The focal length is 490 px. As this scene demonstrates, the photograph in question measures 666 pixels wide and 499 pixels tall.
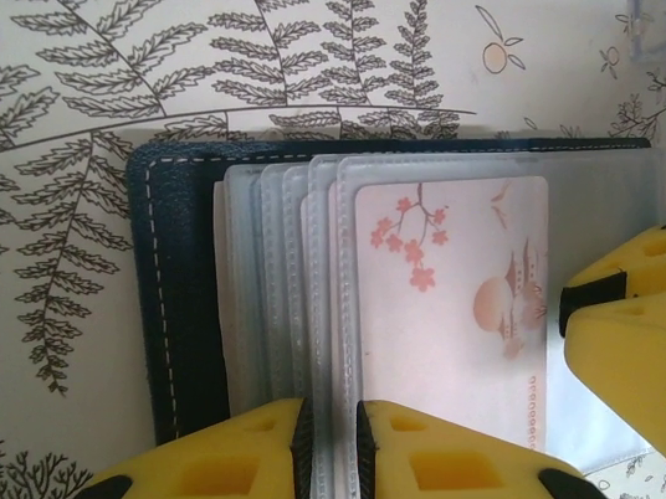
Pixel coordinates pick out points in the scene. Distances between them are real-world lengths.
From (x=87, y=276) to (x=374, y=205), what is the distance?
5.4 centimetres

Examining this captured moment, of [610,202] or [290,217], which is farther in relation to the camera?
[610,202]

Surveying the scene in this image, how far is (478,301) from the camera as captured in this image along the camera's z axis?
0.365 feet

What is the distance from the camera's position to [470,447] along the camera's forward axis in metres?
0.070

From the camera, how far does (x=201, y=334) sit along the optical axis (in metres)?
0.091

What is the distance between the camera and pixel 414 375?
0.341 feet

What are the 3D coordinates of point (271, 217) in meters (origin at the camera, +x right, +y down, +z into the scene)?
(-0.011, -0.006, 0.088)

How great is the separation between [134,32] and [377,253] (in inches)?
2.36

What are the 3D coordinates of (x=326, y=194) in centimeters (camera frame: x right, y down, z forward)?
(-0.1, -1.0, 9.0)

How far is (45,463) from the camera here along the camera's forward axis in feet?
0.273

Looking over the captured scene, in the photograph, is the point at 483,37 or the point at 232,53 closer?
the point at 232,53

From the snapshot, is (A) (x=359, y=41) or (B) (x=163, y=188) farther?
(A) (x=359, y=41)

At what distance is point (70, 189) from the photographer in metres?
0.081

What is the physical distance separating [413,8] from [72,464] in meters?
0.118

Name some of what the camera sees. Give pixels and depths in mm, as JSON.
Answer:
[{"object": "open card holder", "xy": [179, 268], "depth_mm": 88}]

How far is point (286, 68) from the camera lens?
0.098m

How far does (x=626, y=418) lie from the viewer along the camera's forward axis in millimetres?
103
